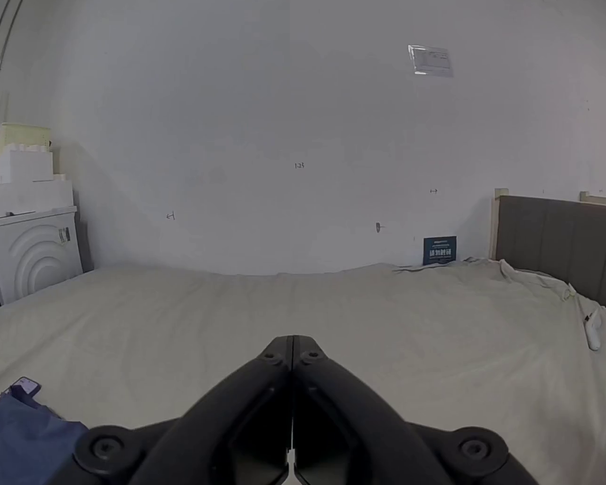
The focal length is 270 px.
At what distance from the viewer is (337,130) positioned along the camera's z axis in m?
1.085

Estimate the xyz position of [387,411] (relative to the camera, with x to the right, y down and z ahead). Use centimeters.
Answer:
(2.4, 4.7, 6.3)

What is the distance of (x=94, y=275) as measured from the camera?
3.335ft

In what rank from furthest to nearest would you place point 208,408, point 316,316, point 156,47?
point 156,47
point 316,316
point 208,408

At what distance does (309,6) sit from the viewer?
946 millimetres

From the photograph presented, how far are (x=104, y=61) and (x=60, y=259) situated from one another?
1.166 metres

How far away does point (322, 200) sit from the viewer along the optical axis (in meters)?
1.148

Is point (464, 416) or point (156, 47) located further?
point (156, 47)

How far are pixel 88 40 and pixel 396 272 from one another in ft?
7.376

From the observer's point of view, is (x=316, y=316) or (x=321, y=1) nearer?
(x=316, y=316)

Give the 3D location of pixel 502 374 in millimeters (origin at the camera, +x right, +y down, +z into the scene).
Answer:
(384, 262, 385)

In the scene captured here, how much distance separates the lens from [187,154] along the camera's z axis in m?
1.133

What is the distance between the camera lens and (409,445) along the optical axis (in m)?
0.049

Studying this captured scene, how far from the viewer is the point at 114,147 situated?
1.138m

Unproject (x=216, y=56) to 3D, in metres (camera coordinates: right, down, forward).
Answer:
(-0.411, -0.884, 1.025)

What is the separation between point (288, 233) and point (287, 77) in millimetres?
710

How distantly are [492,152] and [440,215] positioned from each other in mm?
439

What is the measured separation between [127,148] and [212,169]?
20.68 inches

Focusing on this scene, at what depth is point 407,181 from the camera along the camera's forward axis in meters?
1.115

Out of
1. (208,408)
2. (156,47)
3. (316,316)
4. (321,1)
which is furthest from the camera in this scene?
(156,47)

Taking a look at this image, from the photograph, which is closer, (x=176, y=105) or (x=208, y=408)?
(x=208, y=408)

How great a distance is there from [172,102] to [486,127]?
155.3 centimetres

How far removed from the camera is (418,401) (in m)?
0.383
